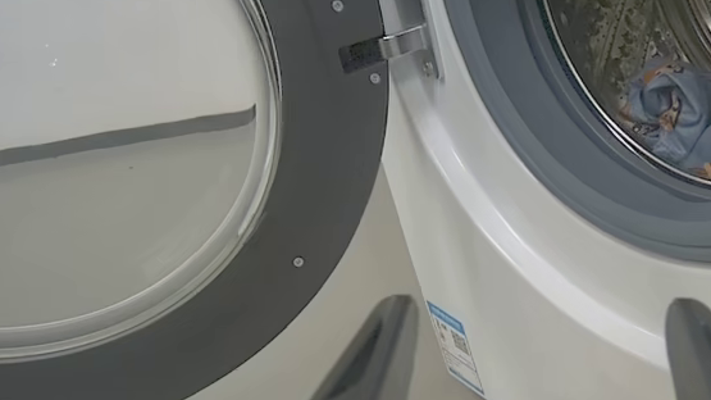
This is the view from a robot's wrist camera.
Q1. Taking depth into account, what's the distance between point column 105, row 118 and point column 305, row 210?
A1. 15.0 cm

Q2. How far away does point column 86, row 208 sit from the point where this was shot?
A2. 49.8 cm

Q3. Which is at less depth: point column 628, row 168 or point column 247, row 276?
A3. Point column 628, row 168

Q4. Need depth of point column 141, row 160 from the camera.
A4. 50.0 cm

Q5. Quick one: depth of point column 105, row 118?
A5. 48.6 cm

Q6. So how far away from us is point column 305, row 210 in this picture?
A6. 54.2 cm

